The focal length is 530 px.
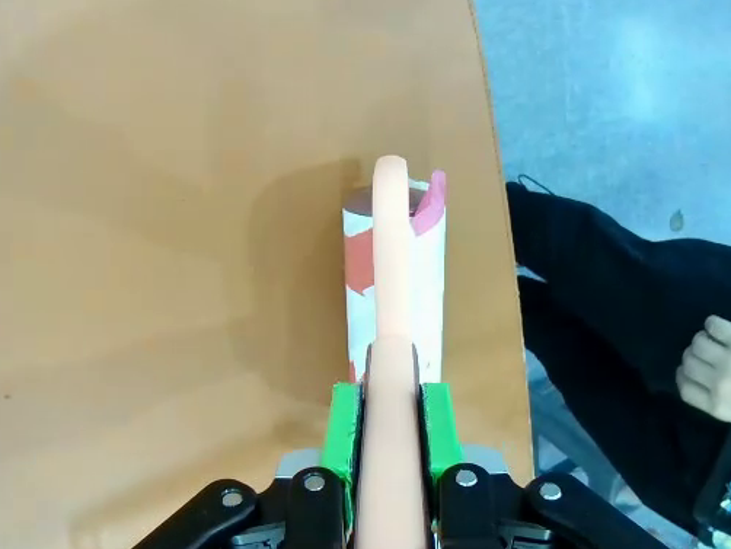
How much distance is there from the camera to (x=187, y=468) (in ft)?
0.736

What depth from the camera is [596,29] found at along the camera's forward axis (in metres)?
1.206

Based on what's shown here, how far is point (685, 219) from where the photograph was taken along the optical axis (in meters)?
1.597

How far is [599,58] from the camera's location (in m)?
1.240

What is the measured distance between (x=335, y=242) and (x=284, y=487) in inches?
5.11

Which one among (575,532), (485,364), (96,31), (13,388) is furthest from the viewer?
(485,364)

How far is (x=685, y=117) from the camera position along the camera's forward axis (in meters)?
1.450

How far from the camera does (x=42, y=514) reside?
0.661ft

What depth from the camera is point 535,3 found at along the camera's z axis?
1111 millimetres

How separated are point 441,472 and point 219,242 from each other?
131mm

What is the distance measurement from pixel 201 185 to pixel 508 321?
17.0cm

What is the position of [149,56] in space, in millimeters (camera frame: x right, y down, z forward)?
(-78, -78, 169)

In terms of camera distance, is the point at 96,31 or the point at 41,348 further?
the point at 41,348

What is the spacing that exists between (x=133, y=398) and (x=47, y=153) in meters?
0.105

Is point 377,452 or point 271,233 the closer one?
point 377,452

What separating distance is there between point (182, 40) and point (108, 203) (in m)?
0.066

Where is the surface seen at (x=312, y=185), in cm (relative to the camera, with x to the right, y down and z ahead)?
(-2.1, -3.5, 20.9)

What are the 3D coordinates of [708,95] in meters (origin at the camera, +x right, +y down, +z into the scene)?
(1.173, -0.619, 1.474)

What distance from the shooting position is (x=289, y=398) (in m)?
0.234

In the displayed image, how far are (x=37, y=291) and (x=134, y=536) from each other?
13.3cm

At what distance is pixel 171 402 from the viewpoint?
21.2 cm

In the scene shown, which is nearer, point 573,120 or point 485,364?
point 485,364

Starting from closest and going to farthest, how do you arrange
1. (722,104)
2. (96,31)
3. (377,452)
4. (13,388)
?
1. (377,452)
2. (96,31)
3. (13,388)
4. (722,104)
